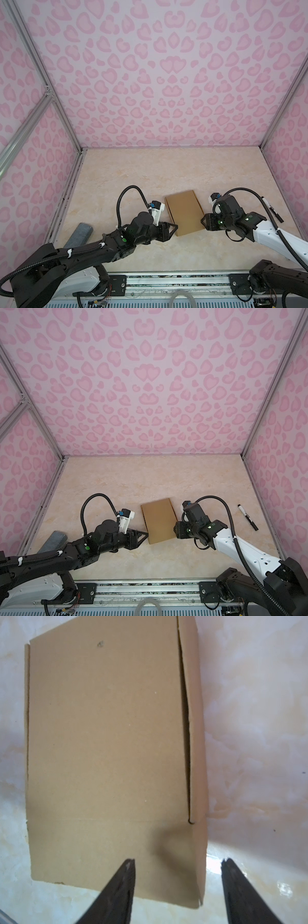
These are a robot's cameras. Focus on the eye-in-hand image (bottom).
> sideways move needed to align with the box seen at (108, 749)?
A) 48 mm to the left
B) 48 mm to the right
A
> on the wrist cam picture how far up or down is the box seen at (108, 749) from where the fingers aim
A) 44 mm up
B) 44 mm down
A
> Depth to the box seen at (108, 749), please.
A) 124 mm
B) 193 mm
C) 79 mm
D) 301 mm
A
